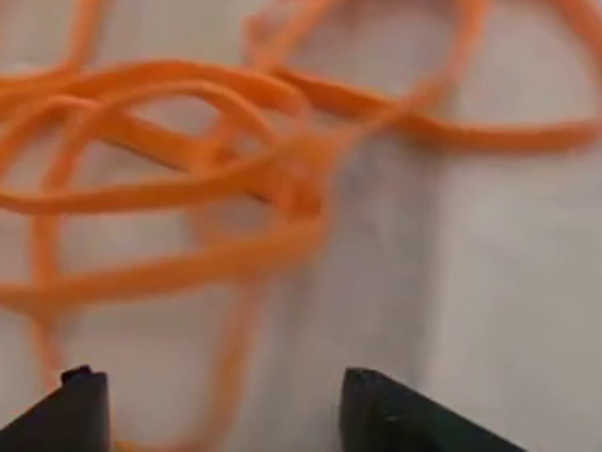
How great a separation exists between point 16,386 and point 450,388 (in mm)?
73

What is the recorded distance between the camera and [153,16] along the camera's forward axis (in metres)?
0.155

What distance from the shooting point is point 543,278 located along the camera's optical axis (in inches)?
5.13

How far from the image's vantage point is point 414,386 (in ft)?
0.396

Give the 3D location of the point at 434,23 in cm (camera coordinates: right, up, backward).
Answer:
(2.6, 4.0, -15.4)

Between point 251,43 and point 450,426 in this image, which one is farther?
point 251,43

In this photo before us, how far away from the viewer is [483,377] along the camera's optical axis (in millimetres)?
122

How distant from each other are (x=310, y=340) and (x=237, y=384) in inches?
0.57

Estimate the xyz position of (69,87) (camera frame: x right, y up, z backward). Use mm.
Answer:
(-47, 29, -143)

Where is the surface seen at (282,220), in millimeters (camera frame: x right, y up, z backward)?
(-4, 1, -130)

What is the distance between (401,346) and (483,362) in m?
0.013

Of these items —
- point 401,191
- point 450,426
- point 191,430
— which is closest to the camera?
point 450,426

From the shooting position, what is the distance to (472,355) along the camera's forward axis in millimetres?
124

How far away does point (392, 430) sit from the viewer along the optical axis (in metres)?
0.089

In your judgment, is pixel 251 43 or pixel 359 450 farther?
pixel 251 43

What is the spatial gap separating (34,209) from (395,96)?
0.072m

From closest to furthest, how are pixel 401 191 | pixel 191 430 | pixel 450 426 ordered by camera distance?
pixel 450 426 < pixel 191 430 < pixel 401 191

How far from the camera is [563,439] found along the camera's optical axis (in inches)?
4.65

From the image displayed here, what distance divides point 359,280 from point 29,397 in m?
0.061

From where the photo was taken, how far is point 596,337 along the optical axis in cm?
12.6

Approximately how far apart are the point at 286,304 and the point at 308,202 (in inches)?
0.74

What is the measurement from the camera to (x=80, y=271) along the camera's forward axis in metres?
0.127

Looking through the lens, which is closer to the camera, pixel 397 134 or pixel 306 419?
pixel 306 419
